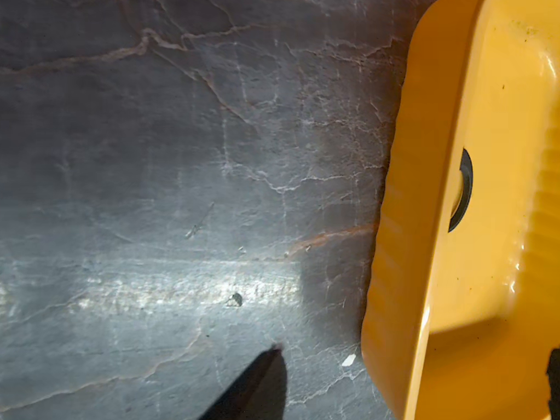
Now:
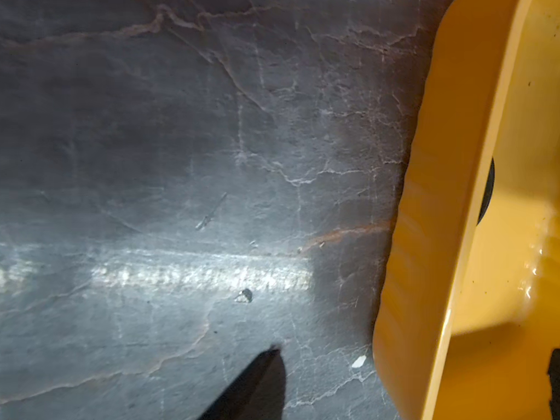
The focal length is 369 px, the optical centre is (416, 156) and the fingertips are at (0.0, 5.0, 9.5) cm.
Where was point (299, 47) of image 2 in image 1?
[279, 62]
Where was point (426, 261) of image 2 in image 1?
[406, 259]
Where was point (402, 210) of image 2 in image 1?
[383, 212]
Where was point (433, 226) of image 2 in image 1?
[411, 226]
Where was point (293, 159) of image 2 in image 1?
[277, 167]
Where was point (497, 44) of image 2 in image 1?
[462, 52]
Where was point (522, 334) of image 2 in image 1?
[508, 328]
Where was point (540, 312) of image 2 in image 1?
[524, 306]
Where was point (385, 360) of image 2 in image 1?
[373, 357]
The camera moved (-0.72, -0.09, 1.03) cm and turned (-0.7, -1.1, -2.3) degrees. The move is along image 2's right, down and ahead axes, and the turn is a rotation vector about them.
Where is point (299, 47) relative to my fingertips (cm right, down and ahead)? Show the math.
In image 1: (279, 62)
Lens distortion: small
Without the rotation = (279, 62) rotated by (0.7, 1.1, 2.3) degrees = (291, 53)
Disparity in x = 291 − 299 = -8 px, too small to triangulate
Estimated depth ≈ 15.3 cm
Right of the camera ≈ -4.9 cm
Down from the camera ≈ -4.2 cm
Offset = (right, down, depth) − fingertips = (-4.9, -4.2, 15.3) − (0.0, 5.0, 9.5) = (-4.9, -9.2, 5.8) cm
Is that point where the fingertips would close? no
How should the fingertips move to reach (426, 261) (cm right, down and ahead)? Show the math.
In image 1: (406, 259)
Lens distortion: small
Without the rotation = (406, 259) rotated by (0.7, 1.1, 2.3) degrees = (409, 254)
Disparity in x = 409 − 426 = -17 px
Pixels from centre = 409 − 416 = -7 px
Depth = (focal length × move right − pixels from centre × move ahead) / disparity = (369 × (-0.72) − (-7) × 1.03) / (-17) = (-265.68 − (-7.21)) / (-17) = -258.47 / (-17) = 15.2 cm
Right of the camera ≈ 0.4 cm
Down from the camera ≈ 4.0 cm
Offset = (right, down, depth) − fingertips = (0.4, 4.0, 15.2) − (0.0, 5.0, 9.5) = (0.4, -1.0, 5.7) cm
Is that point where the fingertips would close? no
